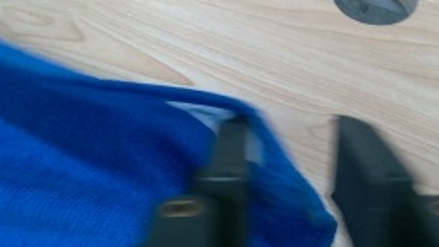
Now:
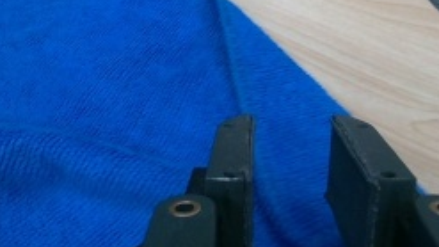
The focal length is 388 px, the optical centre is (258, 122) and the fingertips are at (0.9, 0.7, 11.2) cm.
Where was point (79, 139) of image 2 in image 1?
out of view
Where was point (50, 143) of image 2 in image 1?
out of view
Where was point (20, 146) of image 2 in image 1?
out of view
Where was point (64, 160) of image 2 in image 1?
out of view
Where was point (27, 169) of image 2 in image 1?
out of view
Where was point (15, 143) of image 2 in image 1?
out of view
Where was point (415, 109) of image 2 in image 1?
[312, 114]
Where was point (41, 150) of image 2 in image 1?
out of view
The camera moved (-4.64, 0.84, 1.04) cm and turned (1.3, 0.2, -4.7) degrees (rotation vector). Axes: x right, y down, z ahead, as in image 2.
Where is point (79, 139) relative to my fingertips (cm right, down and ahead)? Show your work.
In image 1: out of view, so can't triangulate
Estimated depth ≈ 15.9 cm
Right of the camera = (x − centre x) × depth / focal length = (79 − 258) × 15.9 / 388 = -7.3 cm
Down from the camera = (y − centre y) × depth / focal length = (139 − 122) × 15.9 / 388 = 0.7 cm
Offset = (right, down, depth) − fingertips = (-7.3, 0.7, 15.9) − (0.9, 0.7, 11.2) = (-8.2, 0.0, 4.7) cm
Is that point where the fingertips would close? no
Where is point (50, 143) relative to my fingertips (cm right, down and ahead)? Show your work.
In image 1: out of view, so can't triangulate
Estimated depth ≈ 15.2 cm
Right of the camera = (x − centre x) × depth / focal length = (50 − 258) × 15.2 / 388 = -8.1 cm
Down from the camera = (y − centre y) × depth / focal length = (143 − 122) × 15.2 / 388 = 0.8 cm
Offset = (right, down, depth) − fingertips = (-8.1, 0.8, 15.2) − (0.9, 0.7, 11.2) = (-9.0, 0.1, 4.0) cm
Is that point where the fingertips would close? no
